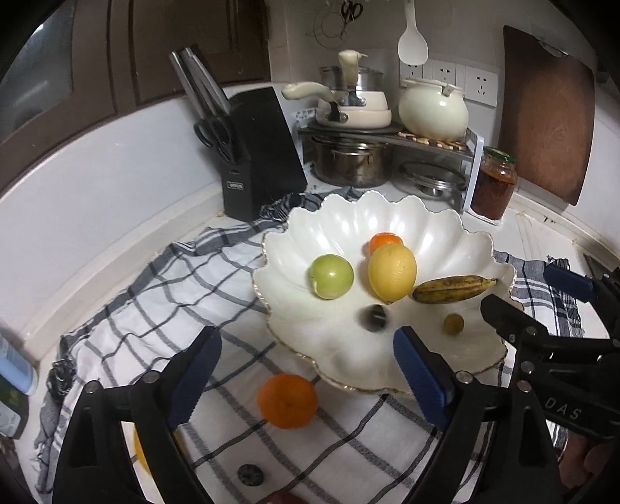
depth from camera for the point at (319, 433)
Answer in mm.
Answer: 164 mm.
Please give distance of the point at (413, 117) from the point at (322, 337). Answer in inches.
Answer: 17.5 in.
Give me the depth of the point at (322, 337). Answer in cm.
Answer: 22.4 cm.
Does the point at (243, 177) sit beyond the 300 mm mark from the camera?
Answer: Yes.
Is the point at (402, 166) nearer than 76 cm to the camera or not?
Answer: Yes.
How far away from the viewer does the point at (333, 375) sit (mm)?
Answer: 148 mm.
